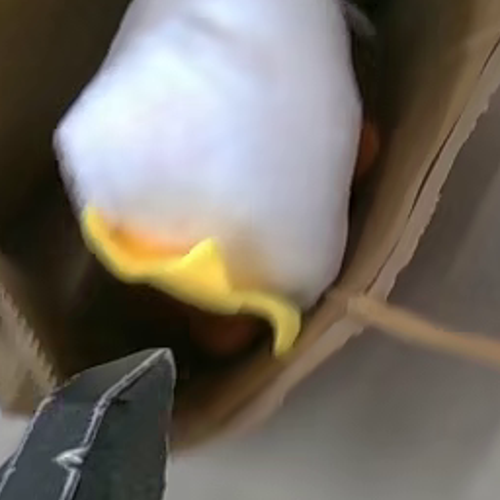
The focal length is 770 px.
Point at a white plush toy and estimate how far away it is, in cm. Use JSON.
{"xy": [208, 147], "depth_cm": 16.3}
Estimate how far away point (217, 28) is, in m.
0.172
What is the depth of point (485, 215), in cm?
19.3
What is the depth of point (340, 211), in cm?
17.3
